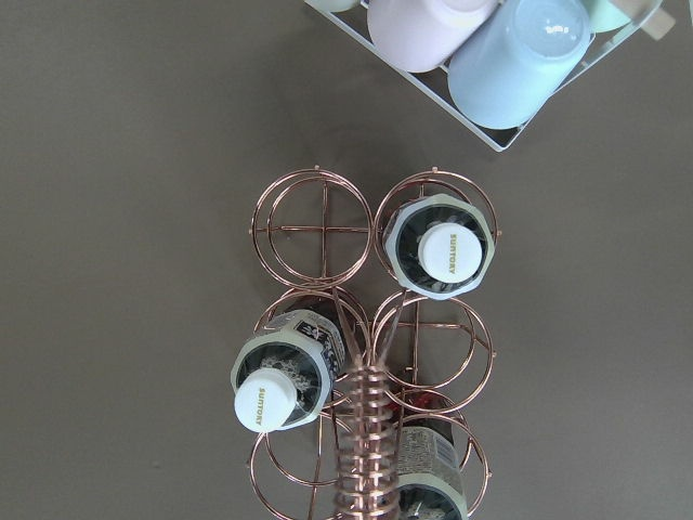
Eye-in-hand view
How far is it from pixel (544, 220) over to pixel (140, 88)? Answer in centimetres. 40.2 centimetres
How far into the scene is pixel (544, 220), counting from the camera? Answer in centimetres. 47.6 centimetres
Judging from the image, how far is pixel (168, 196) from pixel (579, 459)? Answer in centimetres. 47.3 centimetres
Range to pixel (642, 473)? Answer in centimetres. 49.0 centimetres
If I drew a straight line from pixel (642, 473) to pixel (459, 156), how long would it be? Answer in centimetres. 35.8 centimetres
